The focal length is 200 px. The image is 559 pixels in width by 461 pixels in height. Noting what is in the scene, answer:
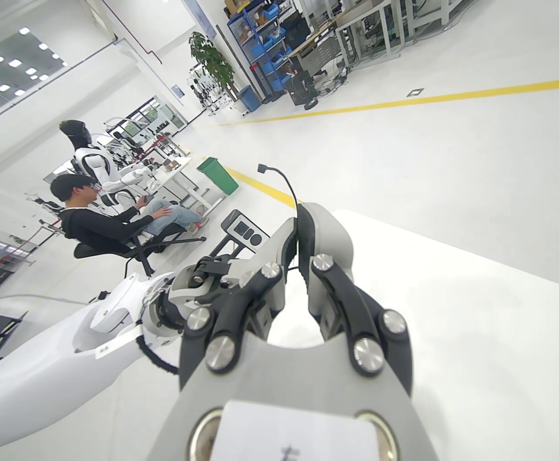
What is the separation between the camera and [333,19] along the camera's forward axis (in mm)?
3072

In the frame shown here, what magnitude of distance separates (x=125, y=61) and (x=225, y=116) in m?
2.474

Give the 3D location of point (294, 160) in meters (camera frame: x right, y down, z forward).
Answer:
(-0.026, -0.657, 2.332)

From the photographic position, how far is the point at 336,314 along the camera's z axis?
2.96 inches

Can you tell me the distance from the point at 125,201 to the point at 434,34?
14.397 feet

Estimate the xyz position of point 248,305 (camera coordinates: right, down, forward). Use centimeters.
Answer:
(-1.8, 3.4, 7.4)

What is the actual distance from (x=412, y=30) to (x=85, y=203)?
4372 millimetres

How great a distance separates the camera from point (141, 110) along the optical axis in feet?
16.605

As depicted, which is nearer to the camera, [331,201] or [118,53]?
[331,201]

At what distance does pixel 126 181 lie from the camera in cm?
202.5

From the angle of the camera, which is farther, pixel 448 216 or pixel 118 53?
pixel 118 53

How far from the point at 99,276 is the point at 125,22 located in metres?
5.688

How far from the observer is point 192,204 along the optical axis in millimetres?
2939

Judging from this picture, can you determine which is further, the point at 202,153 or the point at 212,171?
the point at 202,153

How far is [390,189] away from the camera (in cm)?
136.5

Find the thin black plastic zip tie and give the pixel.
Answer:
[288, 183]

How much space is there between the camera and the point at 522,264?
2.591ft

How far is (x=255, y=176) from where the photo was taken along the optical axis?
2.534 meters
